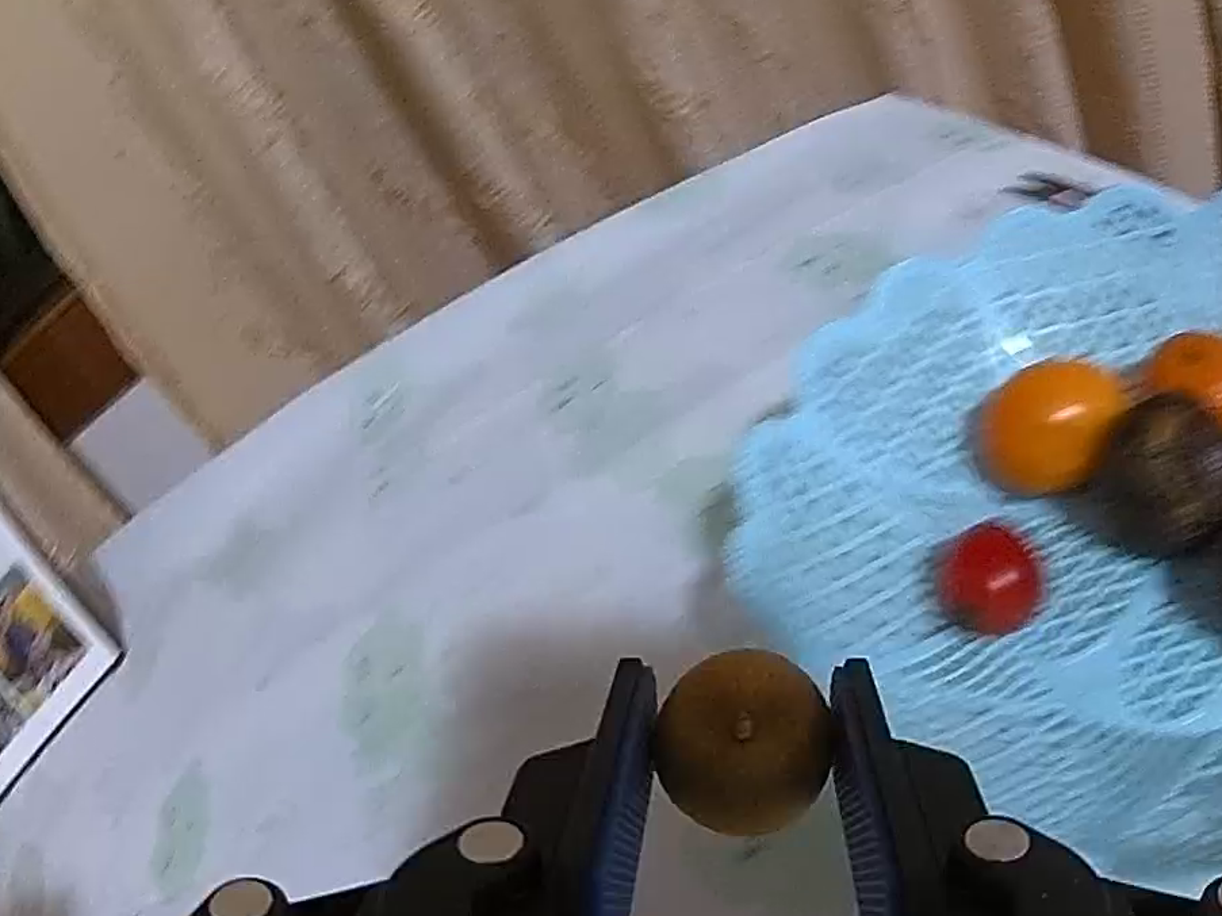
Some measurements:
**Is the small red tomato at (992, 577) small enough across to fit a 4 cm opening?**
Yes.

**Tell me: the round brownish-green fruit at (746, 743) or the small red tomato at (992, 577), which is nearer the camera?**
round brownish-green fruit

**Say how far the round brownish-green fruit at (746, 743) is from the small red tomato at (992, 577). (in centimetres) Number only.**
11.7

